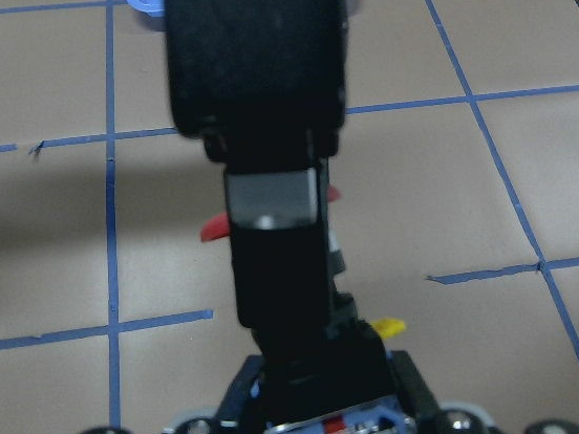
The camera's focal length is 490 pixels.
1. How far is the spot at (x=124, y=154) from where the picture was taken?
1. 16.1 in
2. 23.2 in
2
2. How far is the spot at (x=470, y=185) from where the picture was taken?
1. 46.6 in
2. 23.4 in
2
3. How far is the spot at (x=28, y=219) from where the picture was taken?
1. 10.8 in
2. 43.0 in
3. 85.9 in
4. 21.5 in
4
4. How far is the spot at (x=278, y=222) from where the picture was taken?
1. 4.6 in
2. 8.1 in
1
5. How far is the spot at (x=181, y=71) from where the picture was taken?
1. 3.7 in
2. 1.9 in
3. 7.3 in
1
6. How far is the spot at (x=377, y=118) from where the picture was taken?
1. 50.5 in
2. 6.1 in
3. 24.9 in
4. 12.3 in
3
